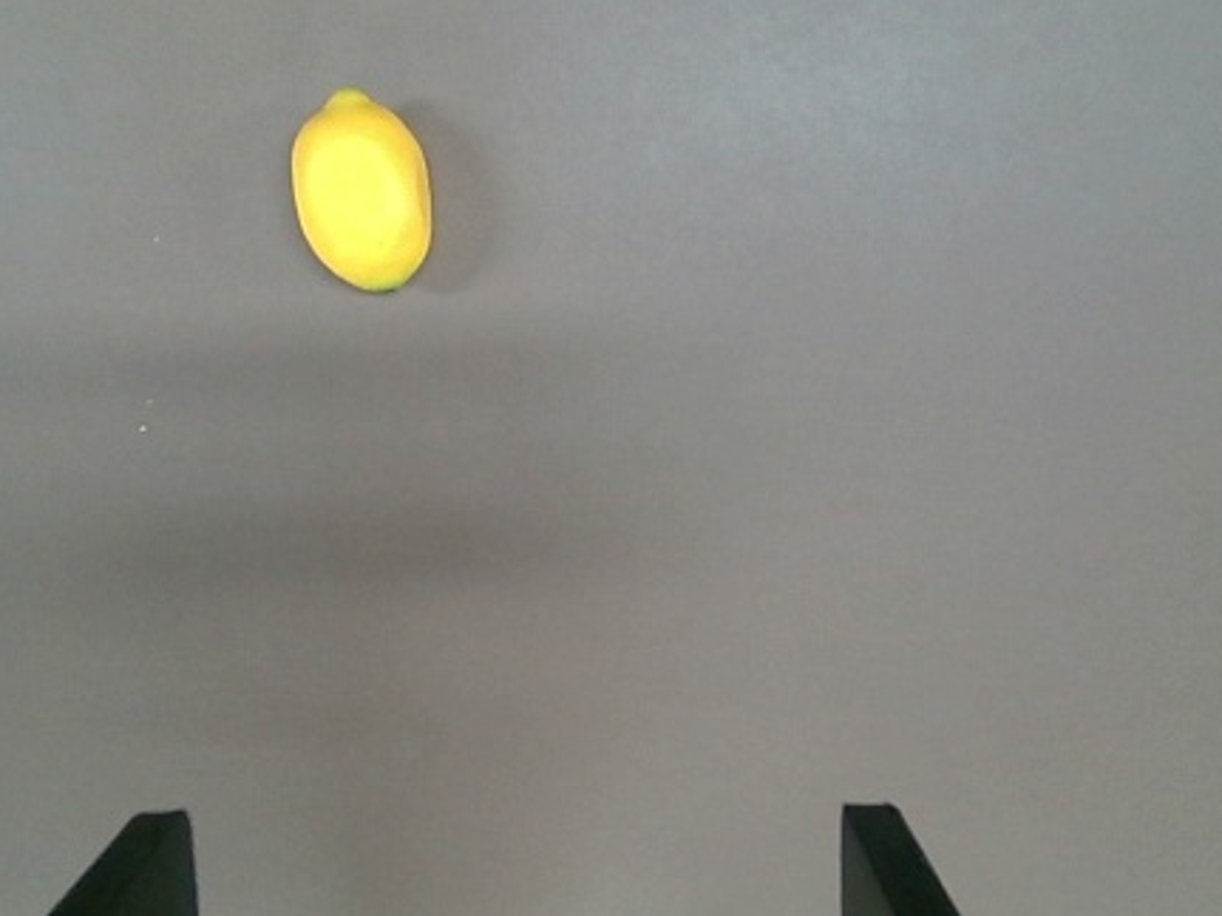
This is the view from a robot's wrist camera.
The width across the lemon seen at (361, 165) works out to 6 cm.
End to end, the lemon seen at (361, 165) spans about 9 cm.
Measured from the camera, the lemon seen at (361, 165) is 48 cm away.
